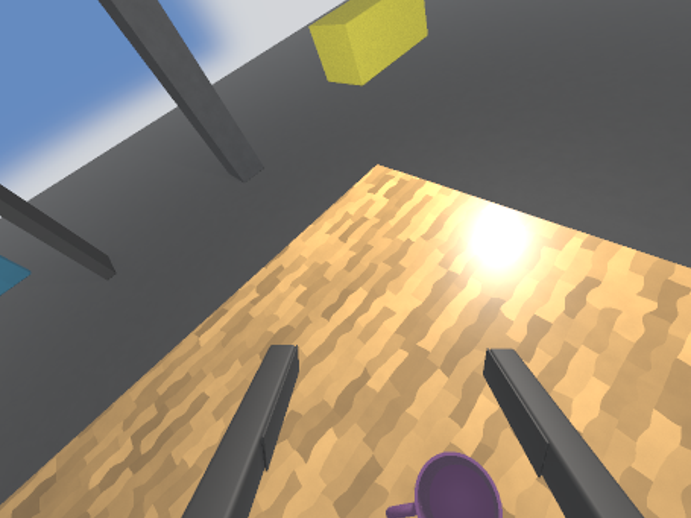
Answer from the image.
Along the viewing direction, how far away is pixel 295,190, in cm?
190.8 cm

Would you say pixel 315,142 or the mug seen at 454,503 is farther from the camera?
pixel 315,142

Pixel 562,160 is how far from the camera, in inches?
53.4 in

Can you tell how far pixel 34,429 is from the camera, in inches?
56.1 in

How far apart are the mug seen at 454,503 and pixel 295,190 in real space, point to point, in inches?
69.8 in

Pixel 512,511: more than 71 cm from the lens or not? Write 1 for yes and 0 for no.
0

